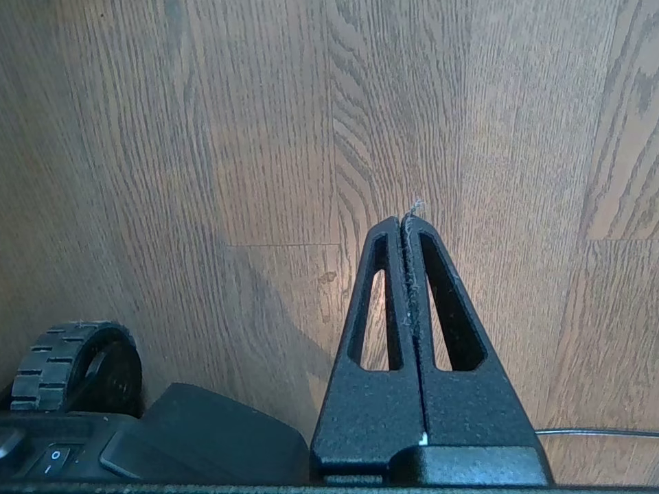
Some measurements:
Is the separation between the spot at (379, 155) and the camera under 0.8 m? Yes or no? Yes.
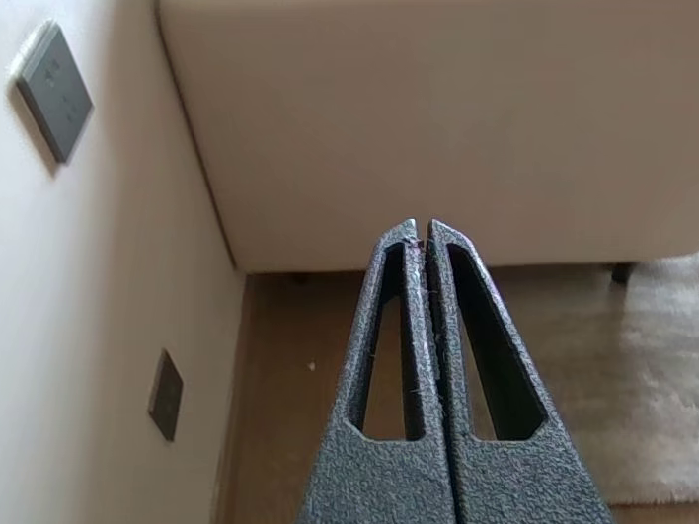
Is the separation between the spot at (116, 299) and the camera under 1 m? Yes or no? Yes.
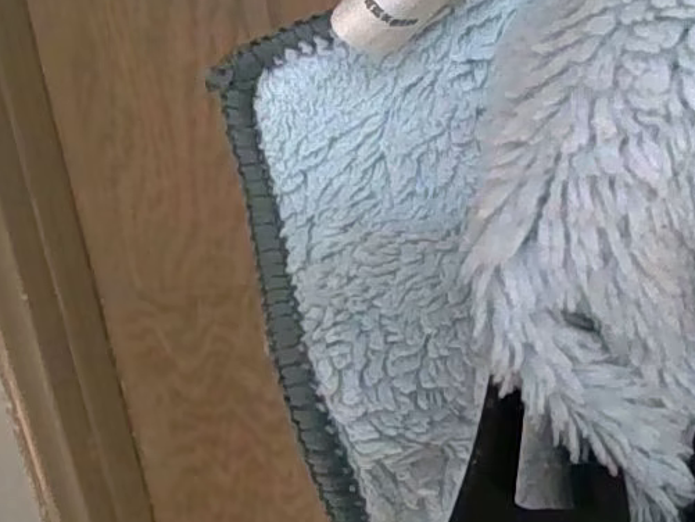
Is the separation between the spot at (54, 467) and the camera under 0.9 m? Yes or no? Yes.
